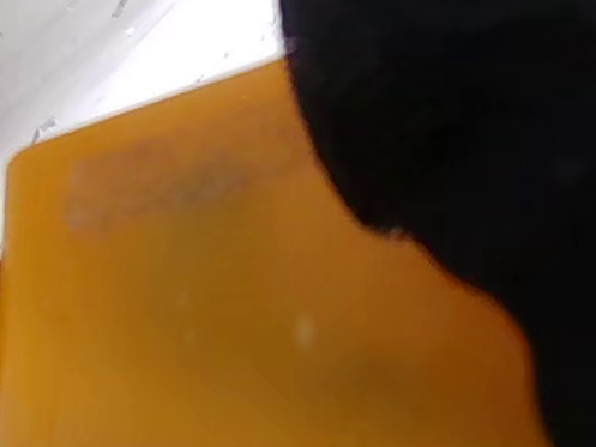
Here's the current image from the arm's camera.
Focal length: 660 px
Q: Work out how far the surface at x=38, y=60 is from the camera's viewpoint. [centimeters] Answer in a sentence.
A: The surface at x=38, y=60 appears at a camera distance of 25.9 centimeters.
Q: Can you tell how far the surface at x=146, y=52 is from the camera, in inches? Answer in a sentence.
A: The estimated depth of the surface at x=146, y=52 from the camera is 12.0 inches.
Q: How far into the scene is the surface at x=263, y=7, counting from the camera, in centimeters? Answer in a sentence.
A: The depth of the surface at x=263, y=7 is 34.9 centimeters.
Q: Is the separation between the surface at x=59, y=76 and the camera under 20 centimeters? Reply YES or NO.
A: NO
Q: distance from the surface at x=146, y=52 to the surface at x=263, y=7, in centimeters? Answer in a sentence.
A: The distance from the surface at x=146, y=52 to the surface at x=263, y=7 is 7.4 centimeters.
